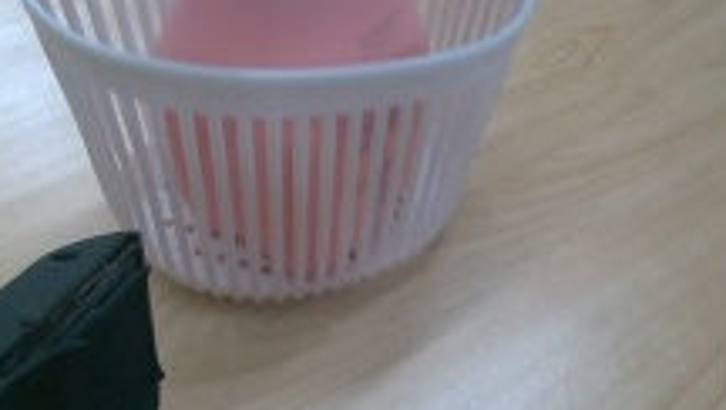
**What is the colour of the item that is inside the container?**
Pink

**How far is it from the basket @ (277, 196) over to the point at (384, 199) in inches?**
1.3 inches

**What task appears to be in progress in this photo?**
The gripper appears to be placing an item into a basket or removing one from it.

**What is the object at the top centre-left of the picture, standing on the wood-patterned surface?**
A slotted plastic basket

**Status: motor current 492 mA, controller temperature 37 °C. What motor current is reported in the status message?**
The reported motor current is 492 mA.

